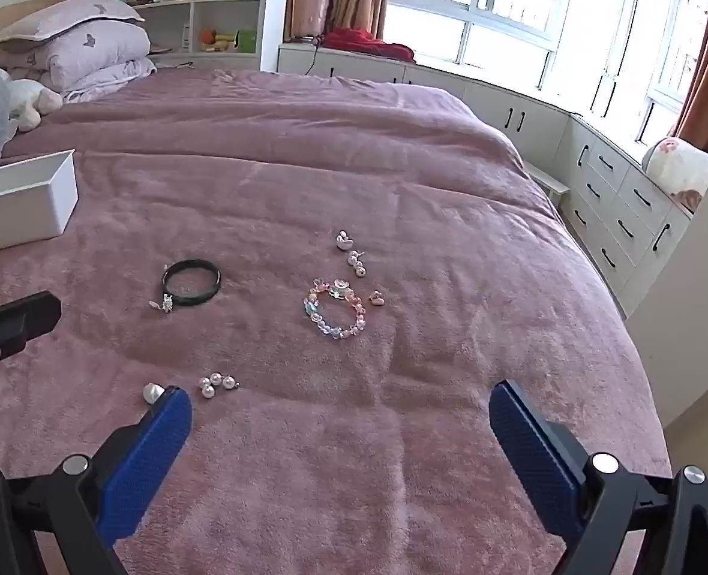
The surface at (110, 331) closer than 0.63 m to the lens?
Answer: Yes.
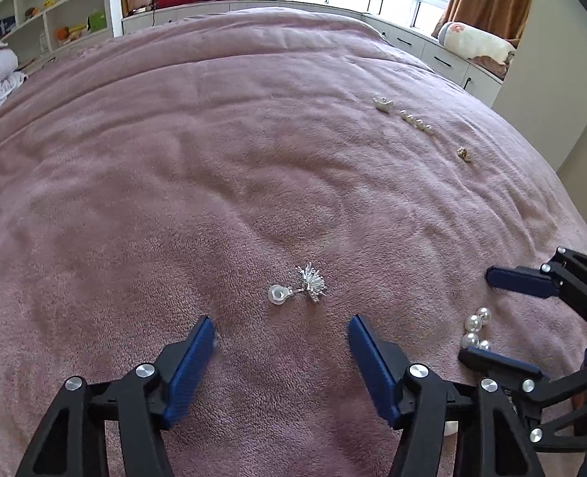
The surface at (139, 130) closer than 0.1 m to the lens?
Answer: No.
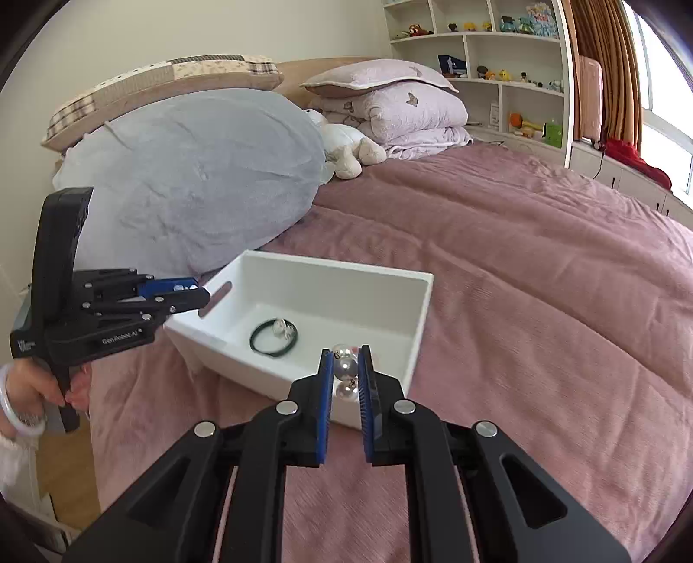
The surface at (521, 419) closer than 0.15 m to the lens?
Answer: No.
